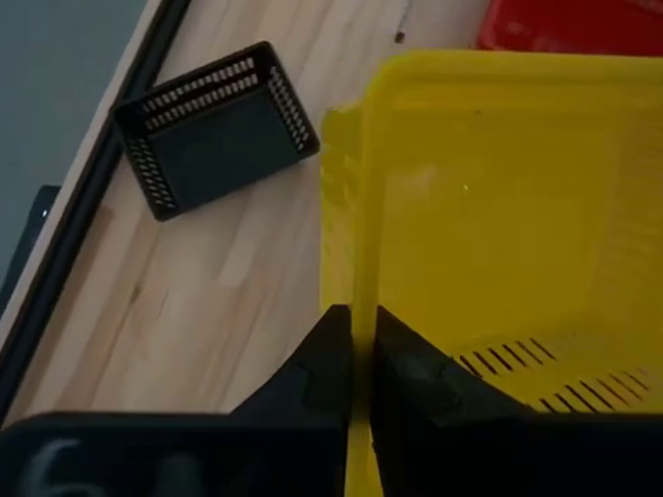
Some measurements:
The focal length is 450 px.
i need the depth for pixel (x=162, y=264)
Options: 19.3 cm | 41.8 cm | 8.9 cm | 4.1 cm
41.8 cm
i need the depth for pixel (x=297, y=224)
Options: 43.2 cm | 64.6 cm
43.2 cm
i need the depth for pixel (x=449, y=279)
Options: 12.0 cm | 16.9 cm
16.9 cm
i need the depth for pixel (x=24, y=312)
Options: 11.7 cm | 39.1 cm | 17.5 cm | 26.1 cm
39.1 cm
